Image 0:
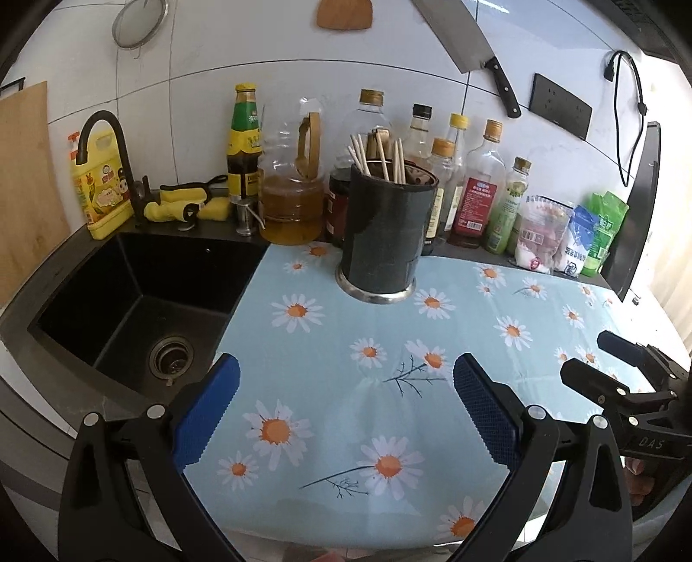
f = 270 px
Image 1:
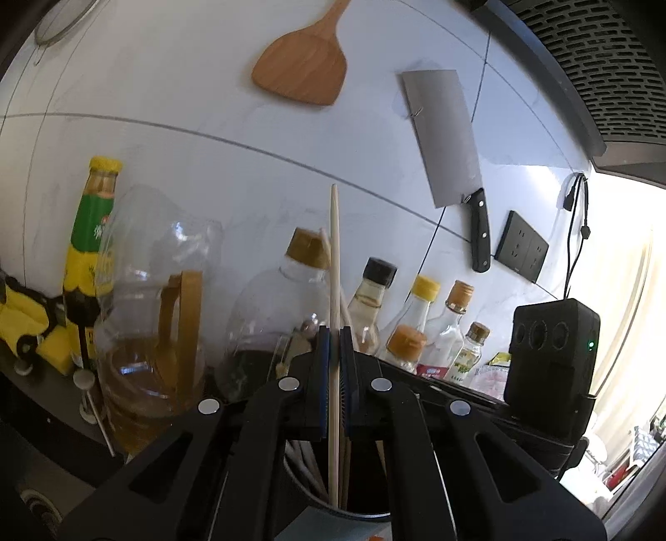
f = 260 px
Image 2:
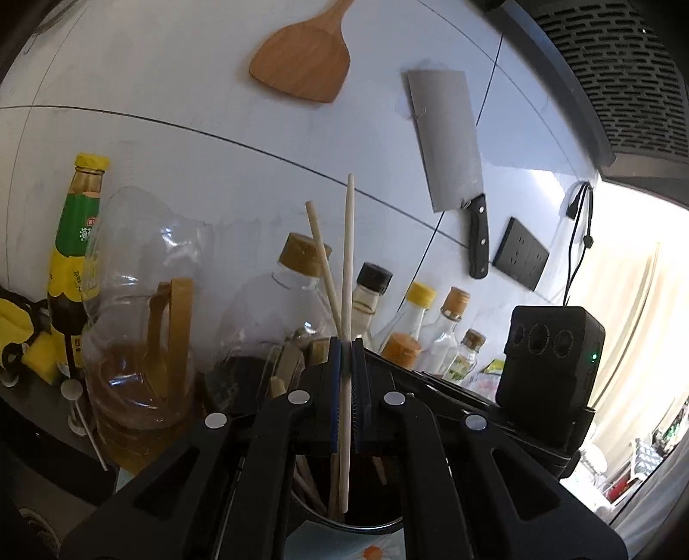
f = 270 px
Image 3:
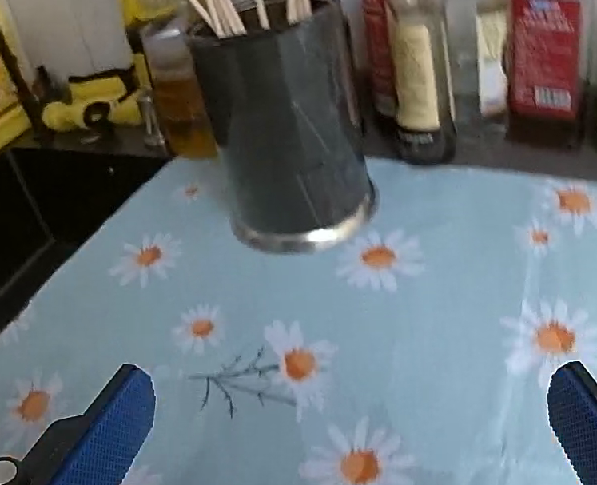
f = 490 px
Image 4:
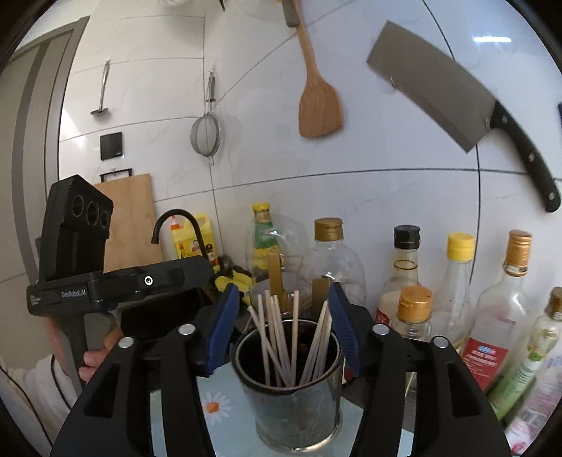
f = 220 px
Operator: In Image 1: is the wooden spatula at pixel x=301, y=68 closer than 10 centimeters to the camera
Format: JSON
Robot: {"value": false}
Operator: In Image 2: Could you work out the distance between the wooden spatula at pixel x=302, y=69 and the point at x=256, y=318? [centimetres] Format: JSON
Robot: {"value_cm": 23.4}
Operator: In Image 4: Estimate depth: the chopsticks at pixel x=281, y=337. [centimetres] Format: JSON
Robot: {"value_cm": 21.8}
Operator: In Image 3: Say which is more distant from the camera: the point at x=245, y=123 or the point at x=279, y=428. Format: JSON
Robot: {"value": "point at x=245, y=123"}
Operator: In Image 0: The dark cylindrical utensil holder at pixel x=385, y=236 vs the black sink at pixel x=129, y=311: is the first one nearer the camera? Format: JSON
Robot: {"value": true}
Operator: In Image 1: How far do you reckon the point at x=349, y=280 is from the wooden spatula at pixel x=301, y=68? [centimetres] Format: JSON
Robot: {"value_cm": 24.9}
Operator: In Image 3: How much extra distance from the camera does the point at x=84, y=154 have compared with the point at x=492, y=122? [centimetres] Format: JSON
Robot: {"value_cm": 19.1}
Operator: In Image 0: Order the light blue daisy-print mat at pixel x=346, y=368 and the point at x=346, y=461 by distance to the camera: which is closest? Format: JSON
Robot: {"value": "point at x=346, y=461"}
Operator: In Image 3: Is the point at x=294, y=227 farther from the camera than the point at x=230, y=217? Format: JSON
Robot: {"value": false}
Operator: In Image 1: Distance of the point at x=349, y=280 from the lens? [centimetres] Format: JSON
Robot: {"value_cm": 30.4}
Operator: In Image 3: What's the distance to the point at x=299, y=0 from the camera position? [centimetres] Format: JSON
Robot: {"value_cm": 32.2}
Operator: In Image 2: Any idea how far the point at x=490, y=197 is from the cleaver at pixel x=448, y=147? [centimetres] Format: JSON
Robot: {"value_cm": 11.2}
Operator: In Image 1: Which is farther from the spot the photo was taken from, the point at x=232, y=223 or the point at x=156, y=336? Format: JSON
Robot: {"value": "point at x=232, y=223"}
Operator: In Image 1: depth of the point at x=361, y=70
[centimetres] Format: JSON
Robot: {"value_cm": 22.7}
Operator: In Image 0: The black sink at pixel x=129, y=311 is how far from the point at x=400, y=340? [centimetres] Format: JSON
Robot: {"value_cm": 62.5}
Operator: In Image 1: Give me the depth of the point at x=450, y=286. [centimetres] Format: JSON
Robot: {"value_cm": 34.9}
